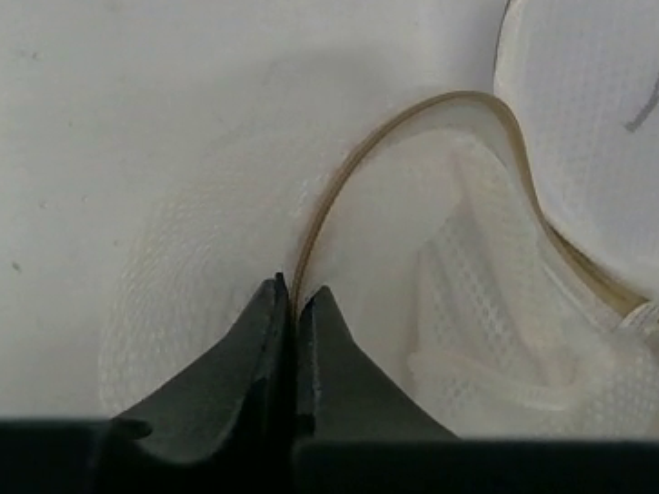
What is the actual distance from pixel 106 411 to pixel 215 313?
5.4 cm

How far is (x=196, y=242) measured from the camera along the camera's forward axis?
0.28 meters

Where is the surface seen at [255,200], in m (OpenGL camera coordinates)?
(-0.030, 0.019, -0.291)

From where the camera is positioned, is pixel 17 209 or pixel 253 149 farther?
pixel 253 149

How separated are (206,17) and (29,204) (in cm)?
10.1

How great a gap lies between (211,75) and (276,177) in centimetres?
4.9

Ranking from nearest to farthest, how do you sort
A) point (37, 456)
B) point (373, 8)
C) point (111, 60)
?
point (37, 456)
point (111, 60)
point (373, 8)

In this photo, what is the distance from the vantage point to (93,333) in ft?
0.87

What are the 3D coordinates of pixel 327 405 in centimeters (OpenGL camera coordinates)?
(0.0, -1.8, -8.4)

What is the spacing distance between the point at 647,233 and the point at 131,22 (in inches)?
8.04

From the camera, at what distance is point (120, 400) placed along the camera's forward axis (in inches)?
10.61

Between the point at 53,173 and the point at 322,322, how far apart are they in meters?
0.18

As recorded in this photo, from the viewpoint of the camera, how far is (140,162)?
27.2cm

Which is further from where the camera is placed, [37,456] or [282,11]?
[282,11]

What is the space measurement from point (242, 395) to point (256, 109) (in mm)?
217

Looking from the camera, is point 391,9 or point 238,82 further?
point 391,9

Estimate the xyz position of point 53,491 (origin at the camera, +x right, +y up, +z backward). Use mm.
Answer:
(-13, -11, -33)

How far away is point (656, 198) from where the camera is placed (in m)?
0.24

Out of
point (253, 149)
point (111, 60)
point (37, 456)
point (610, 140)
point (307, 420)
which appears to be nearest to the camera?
point (37, 456)

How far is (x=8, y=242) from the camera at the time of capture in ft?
0.83

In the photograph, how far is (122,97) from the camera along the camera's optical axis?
0.27 meters

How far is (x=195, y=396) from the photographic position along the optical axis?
8.8cm

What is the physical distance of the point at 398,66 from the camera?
31.8cm
